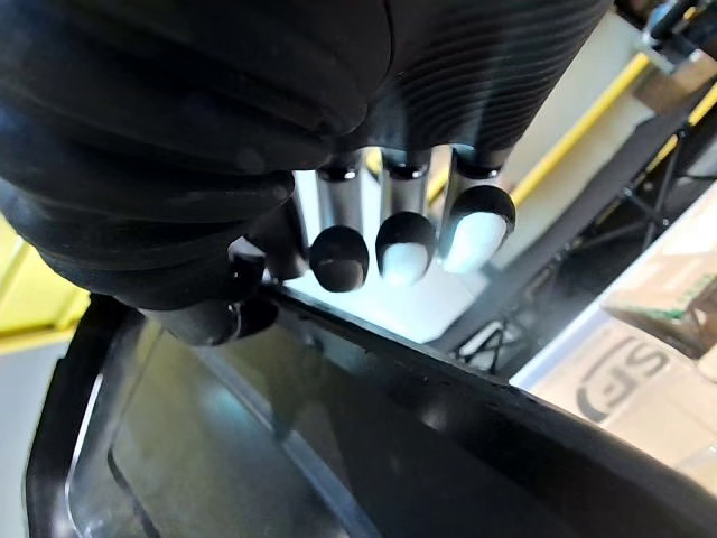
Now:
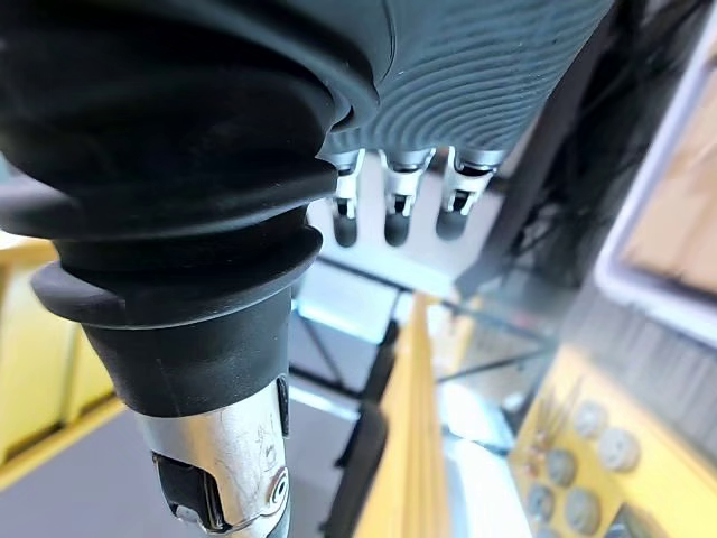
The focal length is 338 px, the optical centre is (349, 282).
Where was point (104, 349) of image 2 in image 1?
on the gripper
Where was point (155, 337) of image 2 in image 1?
on the gripper
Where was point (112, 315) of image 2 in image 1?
on the gripper
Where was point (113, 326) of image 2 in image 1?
on the gripper
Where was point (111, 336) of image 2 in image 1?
on the gripper
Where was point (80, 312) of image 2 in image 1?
on the gripper
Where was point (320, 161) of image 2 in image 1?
on the gripper
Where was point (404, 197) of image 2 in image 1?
moved
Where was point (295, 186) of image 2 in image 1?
on the gripper
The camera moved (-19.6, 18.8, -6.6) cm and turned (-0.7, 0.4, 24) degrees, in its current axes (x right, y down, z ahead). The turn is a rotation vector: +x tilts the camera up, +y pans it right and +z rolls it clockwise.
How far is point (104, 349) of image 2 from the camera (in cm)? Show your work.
Same point in image 1: it moves with the camera, so can't triangulate
Depth ≈ 7.7 cm
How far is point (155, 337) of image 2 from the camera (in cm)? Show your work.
Same point in image 1: it moves with the camera, so can't triangulate
Depth ≈ 7.6 cm
